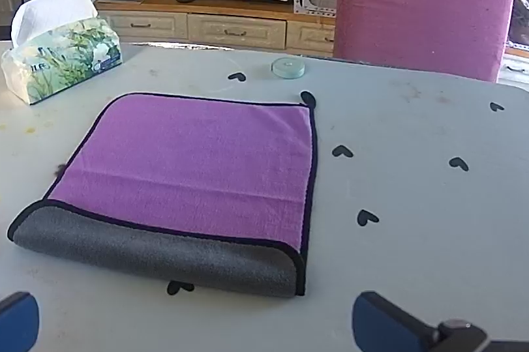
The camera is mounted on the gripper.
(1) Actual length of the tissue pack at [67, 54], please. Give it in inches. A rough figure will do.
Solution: Roughly 7 inches
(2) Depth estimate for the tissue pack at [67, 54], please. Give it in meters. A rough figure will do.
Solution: Roughly 0.70 meters
